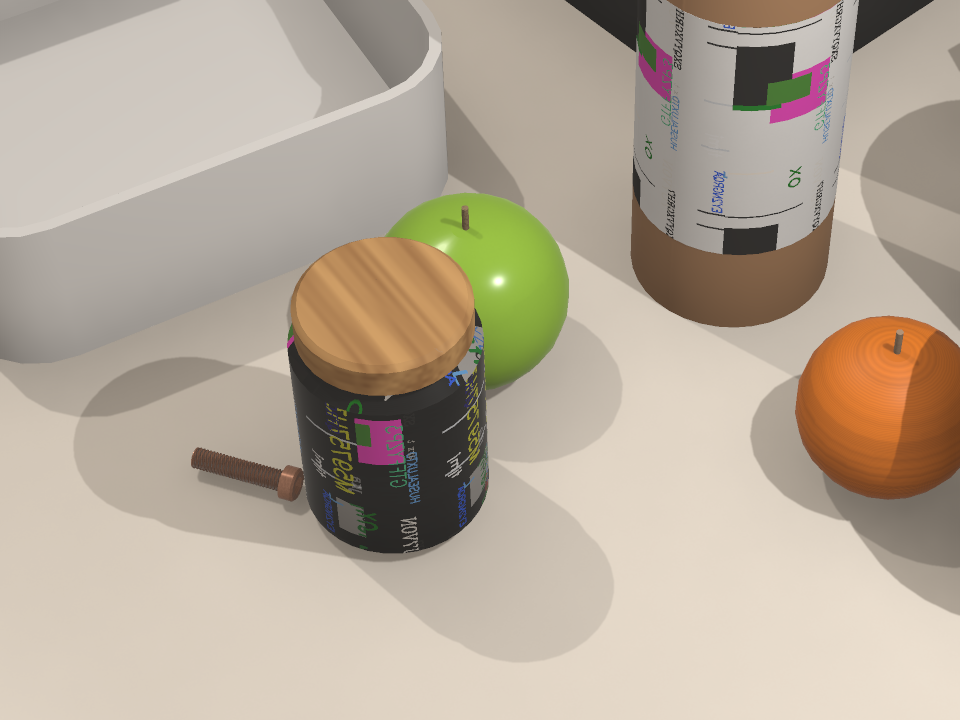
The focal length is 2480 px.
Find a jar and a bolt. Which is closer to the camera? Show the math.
Jar: pixel (389, 394), depth ≈ 80.2 cm
Bolt: pixel (251, 472), depth ≈ 88.4 cm
Depths: 80.2 < 88.4
Answer: jar
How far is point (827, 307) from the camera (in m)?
0.940
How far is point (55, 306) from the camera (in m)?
0.911
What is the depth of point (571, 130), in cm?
100.6
